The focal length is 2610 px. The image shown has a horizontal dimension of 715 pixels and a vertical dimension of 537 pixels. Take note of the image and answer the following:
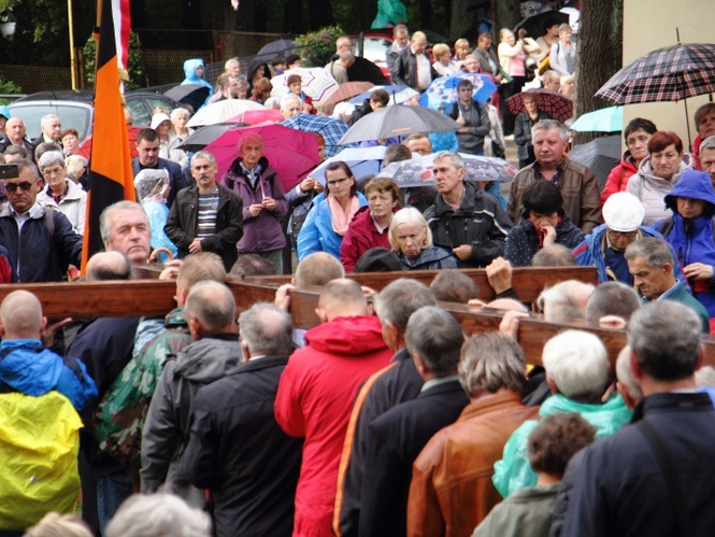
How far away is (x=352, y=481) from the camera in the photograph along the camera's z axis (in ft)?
33.2

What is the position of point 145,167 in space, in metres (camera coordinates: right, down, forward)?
(-1.95, -0.93, 24.01)

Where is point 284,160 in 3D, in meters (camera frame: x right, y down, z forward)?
(-0.77, -1.13, 27.39)

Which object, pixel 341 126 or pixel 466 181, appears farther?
pixel 341 126

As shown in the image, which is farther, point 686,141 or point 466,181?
point 686,141

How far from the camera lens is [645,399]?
7.53m

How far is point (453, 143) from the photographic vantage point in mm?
32285

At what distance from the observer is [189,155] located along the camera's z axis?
31.7 meters

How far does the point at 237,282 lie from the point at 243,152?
10574mm

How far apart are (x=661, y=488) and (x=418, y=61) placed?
36.6m

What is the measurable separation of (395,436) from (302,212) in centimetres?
1529

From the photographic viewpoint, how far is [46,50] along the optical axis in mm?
77351

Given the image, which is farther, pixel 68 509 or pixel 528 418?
pixel 68 509

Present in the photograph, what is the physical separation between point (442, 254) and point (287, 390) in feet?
18.0

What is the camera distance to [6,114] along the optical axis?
37174 mm

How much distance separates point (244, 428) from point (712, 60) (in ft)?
33.1

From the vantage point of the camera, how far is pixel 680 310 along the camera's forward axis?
759cm

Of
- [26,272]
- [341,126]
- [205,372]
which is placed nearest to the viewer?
[205,372]

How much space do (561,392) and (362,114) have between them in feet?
86.7

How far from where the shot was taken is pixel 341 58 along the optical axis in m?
44.5

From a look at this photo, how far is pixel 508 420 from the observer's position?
905cm

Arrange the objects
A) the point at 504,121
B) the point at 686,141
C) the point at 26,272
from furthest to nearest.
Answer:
the point at 504,121 > the point at 686,141 > the point at 26,272

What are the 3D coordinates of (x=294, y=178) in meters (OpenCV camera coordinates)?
(-0.67, -0.95, 27.47)
